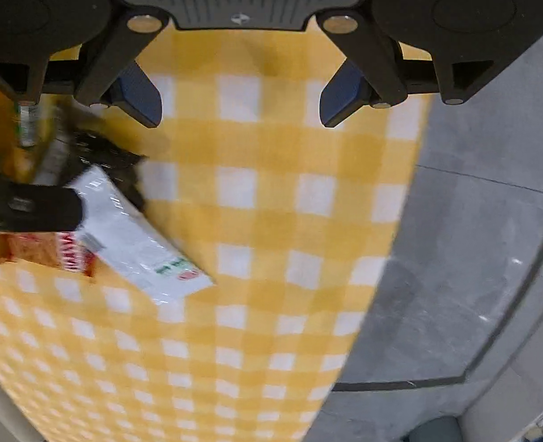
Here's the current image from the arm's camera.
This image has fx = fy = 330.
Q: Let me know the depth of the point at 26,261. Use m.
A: 0.266 m.
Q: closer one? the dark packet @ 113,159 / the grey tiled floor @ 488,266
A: The dark packet.
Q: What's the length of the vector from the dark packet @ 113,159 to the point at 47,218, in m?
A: 0.058 m.
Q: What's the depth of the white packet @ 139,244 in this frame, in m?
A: 0.225 m.
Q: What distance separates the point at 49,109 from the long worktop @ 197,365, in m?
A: 0.280 m.
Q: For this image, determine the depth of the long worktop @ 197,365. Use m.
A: 0.322 m.
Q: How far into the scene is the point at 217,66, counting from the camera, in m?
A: 0.184 m.
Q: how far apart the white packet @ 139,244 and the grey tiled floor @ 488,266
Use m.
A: 0.862 m.
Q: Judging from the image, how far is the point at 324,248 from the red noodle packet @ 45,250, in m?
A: 0.214 m.
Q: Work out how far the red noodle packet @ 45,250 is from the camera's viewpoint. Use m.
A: 0.214 m.
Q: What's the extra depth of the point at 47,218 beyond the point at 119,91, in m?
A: 0.060 m.
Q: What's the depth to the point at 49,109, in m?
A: 0.192 m.
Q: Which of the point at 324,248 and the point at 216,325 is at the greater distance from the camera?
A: The point at 216,325.
